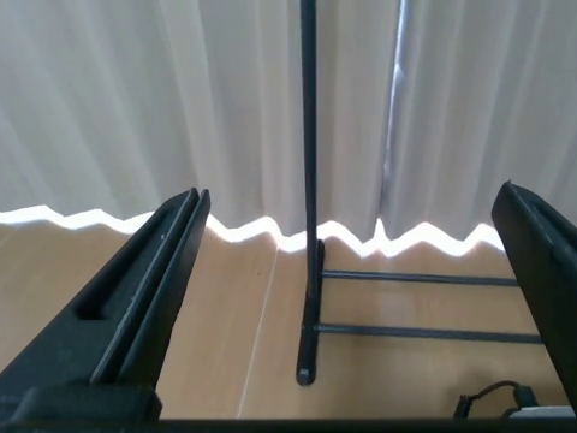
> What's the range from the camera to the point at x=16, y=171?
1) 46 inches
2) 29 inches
1
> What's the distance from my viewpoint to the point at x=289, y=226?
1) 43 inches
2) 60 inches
1
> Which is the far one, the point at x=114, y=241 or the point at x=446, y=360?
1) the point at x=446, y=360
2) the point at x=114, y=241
2
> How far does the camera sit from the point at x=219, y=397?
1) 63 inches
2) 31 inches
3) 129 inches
2
